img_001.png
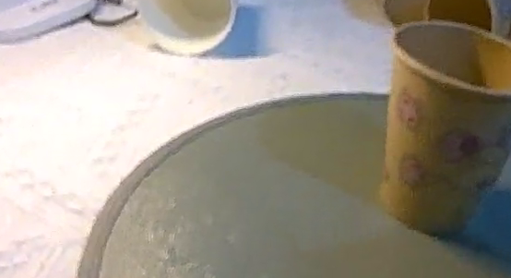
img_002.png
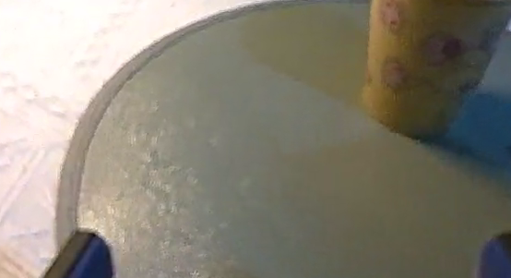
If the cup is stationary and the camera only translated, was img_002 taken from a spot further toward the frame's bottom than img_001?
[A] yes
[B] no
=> [A] yes
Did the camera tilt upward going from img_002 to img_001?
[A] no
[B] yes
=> [B] yes
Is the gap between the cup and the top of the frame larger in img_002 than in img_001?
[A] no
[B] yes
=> [A] no
